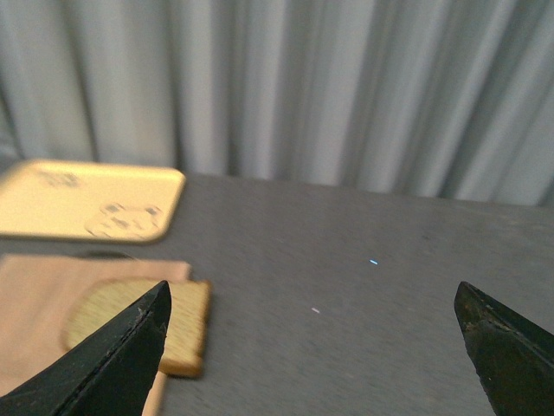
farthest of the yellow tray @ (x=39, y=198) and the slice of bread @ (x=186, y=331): the yellow tray
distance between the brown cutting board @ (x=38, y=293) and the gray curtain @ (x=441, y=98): 0.734 m
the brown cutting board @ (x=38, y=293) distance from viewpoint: 0.409 m
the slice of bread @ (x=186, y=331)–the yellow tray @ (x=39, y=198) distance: 0.418 m
